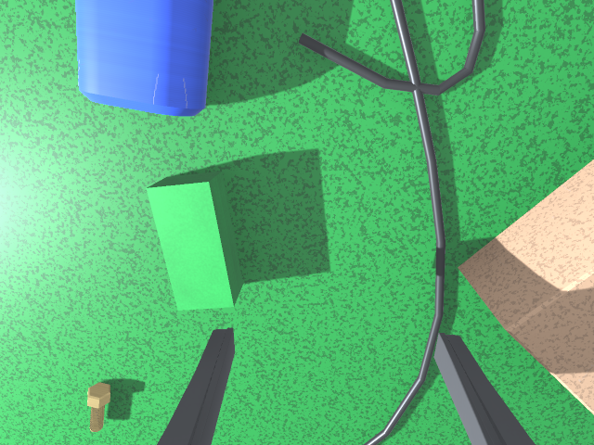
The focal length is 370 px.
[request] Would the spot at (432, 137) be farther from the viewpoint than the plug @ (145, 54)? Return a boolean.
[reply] true
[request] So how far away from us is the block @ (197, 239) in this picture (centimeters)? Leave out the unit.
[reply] 13.0
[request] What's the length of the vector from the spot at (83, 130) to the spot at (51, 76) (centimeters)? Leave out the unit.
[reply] 2.0
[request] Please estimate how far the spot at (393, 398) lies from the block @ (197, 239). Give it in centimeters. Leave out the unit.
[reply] 11.6
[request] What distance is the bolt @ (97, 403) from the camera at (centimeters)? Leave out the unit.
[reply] 17.0
